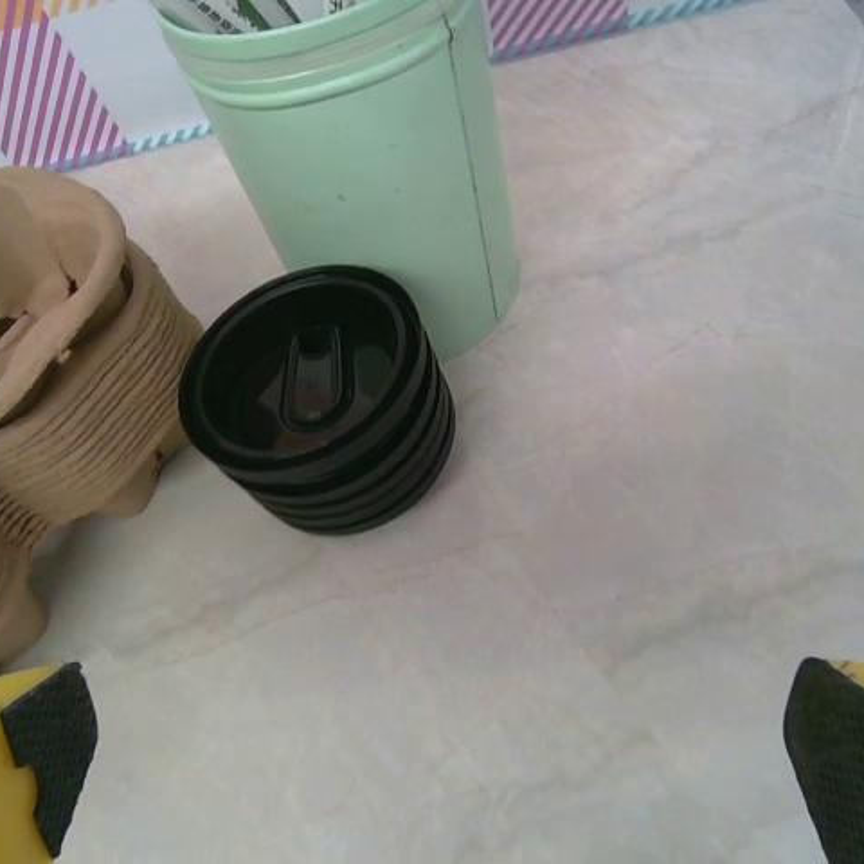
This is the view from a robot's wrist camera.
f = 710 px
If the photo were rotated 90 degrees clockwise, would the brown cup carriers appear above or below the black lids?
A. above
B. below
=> A. above
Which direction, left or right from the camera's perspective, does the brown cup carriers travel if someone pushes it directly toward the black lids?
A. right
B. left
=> A. right
